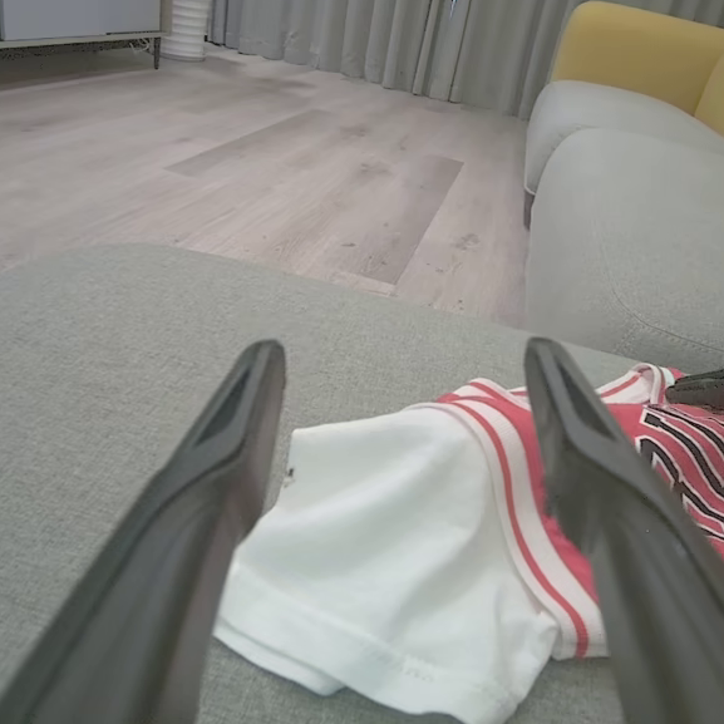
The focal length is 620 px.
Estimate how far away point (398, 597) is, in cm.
19.0
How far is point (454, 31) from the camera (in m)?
3.329
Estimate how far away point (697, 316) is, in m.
0.592
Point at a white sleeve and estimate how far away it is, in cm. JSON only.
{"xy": [380, 604], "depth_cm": 18.9}
